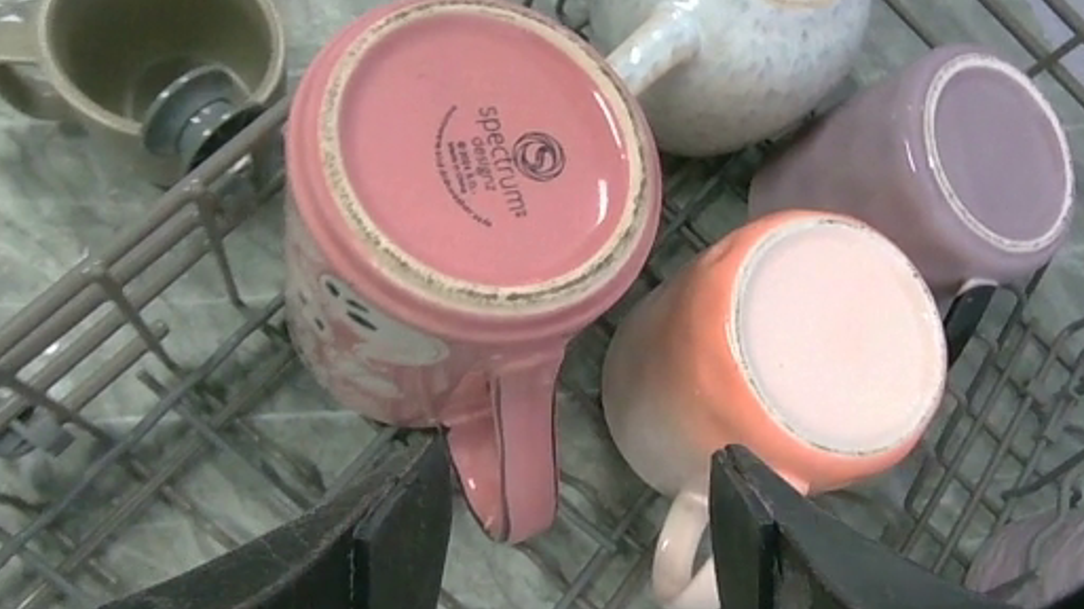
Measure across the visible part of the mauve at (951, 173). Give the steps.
True size: about 9.0 cm
Opposite edges: (827, 115), (1068, 228)
Size in pixels = sqrt((1068 - 827)^2 + (228 - 115)^2) = 266 px
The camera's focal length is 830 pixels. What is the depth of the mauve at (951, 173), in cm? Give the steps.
Distance from the camera = focal length * true size / size in pixels = 830 * 9.0 / 266 = 28.1 cm
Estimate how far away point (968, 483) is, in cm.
35.7
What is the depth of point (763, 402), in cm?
22.6
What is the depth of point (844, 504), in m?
0.336
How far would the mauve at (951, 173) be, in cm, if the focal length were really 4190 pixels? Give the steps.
Distance from the camera = focal length * true size / size in pixels = 4190 * 9.0 / 266 = 141.8 cm
